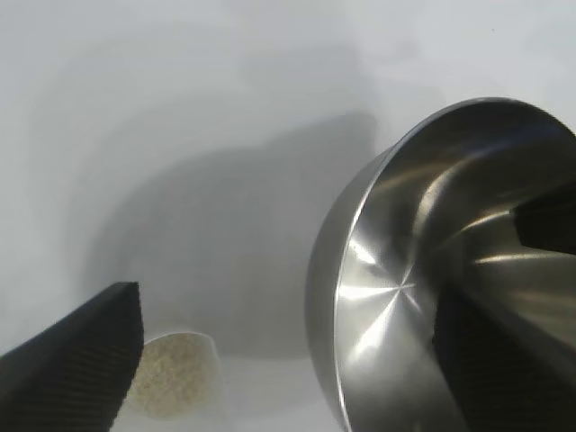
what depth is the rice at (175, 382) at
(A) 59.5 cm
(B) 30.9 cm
B
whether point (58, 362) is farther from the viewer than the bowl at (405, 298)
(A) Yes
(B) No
B
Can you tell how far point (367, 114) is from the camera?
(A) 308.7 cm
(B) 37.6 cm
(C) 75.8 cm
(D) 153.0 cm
B
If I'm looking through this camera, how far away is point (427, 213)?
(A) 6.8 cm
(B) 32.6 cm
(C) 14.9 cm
B
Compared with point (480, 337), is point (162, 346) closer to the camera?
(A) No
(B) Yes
A
